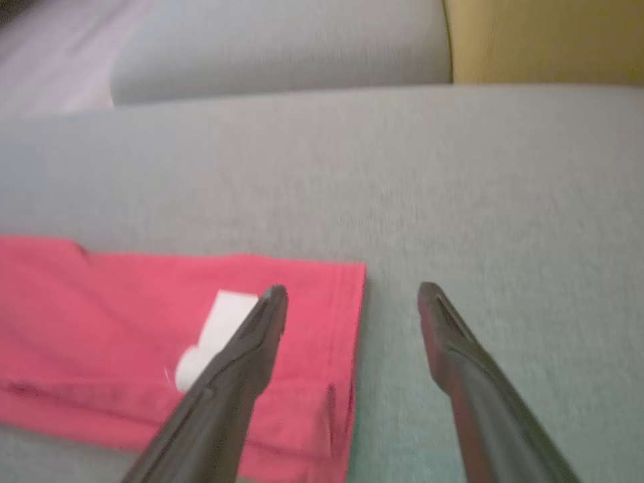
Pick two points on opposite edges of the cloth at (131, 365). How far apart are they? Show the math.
Real size ≈ 12.1 cm
Edge pixels: (123, 448), (142, 255)
Size in pixels = √((142 − 123)² + (448 − 255)²) = 194 px
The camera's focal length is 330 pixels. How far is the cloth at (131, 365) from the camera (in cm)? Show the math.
Depth = focal length × real size ÷ size in pixels = 330 × 12.1 ÷ 194 = 20.6 cm
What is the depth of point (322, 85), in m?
0.47
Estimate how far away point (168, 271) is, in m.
0.22
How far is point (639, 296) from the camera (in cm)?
18.5
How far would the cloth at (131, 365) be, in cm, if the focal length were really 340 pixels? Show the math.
Depth = focal length × real size ÷ size in pixels = 340 × 12.1 ÷ 194 = 21.2 cm
